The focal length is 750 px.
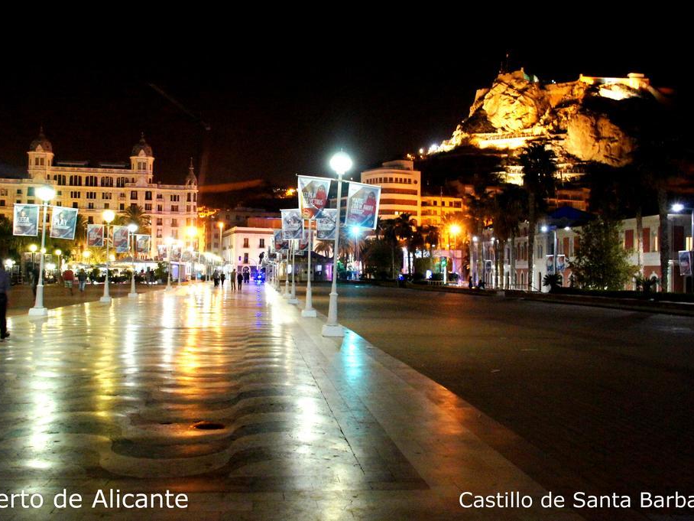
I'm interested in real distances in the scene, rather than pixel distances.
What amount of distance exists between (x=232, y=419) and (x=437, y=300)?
4596cm

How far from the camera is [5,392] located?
10.7 metres

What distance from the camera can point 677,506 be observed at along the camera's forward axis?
19.2ft

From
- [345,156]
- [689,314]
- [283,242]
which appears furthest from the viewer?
[283,242]

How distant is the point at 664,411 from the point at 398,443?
4362 mm

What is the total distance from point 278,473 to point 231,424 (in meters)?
2.28

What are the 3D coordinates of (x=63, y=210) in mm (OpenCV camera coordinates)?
(-11916, -2122, 31594)

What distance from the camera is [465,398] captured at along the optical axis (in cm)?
1112

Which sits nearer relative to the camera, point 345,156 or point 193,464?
point 193,464

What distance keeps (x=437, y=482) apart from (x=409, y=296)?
55486mm

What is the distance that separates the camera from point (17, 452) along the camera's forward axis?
23.6ft

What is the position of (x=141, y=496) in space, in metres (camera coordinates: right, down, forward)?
(-1.61, 1.84, 5.86)

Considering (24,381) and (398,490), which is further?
(24,381)

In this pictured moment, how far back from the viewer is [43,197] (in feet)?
101

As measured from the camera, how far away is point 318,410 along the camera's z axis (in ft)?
31.8

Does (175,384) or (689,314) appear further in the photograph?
(689,314)

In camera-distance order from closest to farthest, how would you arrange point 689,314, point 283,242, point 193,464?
1. point 193,464
2. point 689,314
3. point 283,242

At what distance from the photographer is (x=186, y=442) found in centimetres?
777

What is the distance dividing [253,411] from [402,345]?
1029cm

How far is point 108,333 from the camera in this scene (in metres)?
21.0

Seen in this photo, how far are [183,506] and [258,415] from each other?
3.61 m

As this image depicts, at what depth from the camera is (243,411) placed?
9.52m

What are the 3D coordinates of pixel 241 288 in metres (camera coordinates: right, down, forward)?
(-11.11, 2.89, 78.81)
